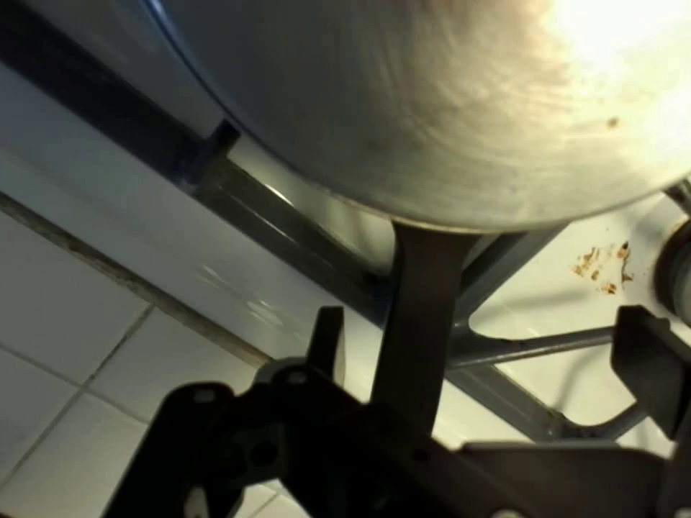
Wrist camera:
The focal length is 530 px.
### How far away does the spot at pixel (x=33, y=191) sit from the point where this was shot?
Around 209mm

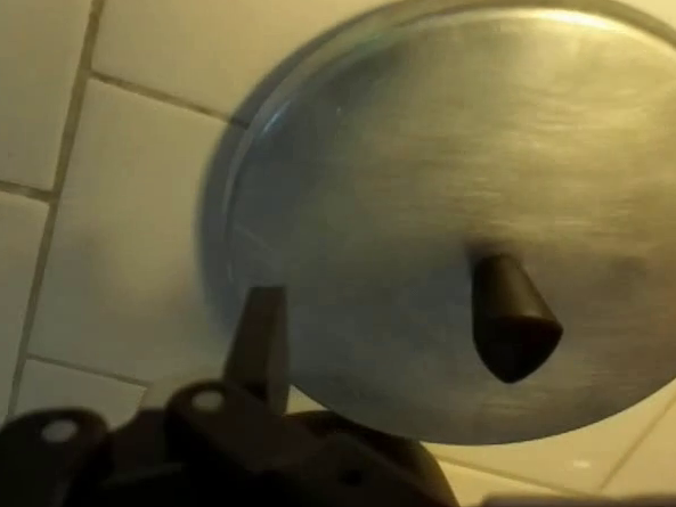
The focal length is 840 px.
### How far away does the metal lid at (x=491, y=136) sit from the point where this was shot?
Around 206mm

